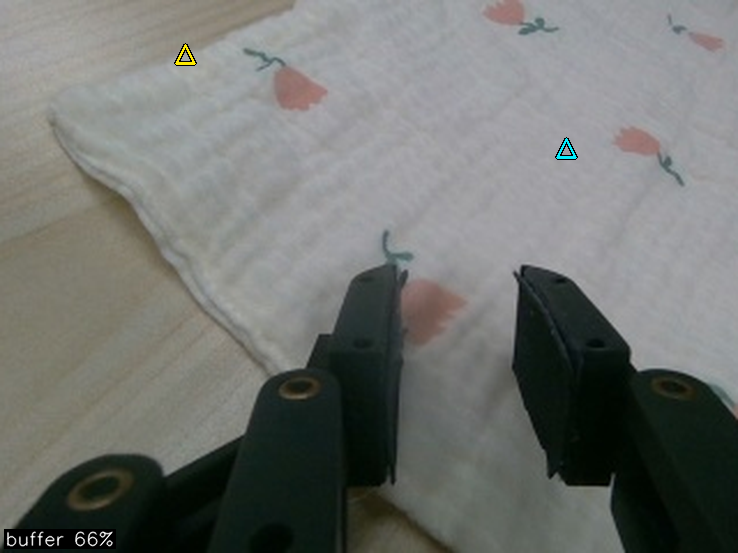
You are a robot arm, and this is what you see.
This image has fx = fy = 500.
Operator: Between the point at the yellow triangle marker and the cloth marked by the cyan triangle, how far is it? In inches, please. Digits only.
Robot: 4.8
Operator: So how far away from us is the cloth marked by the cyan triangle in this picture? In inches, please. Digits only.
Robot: 6.3
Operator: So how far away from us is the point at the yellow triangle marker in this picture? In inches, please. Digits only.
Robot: 6.0
